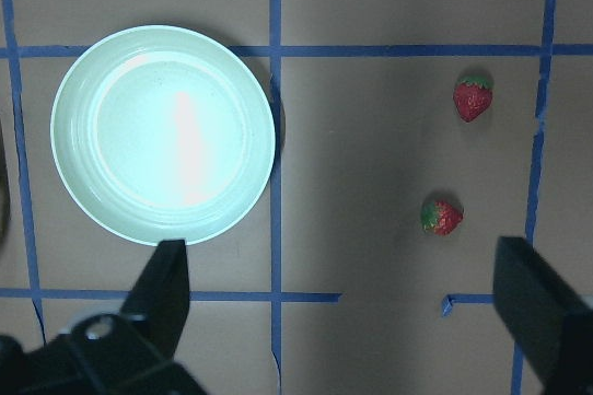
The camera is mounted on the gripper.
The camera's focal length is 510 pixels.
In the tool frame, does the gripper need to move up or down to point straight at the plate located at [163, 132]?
down
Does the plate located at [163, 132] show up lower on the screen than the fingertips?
No
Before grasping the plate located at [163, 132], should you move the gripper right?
No
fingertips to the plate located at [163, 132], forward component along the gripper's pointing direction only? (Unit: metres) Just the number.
0.305
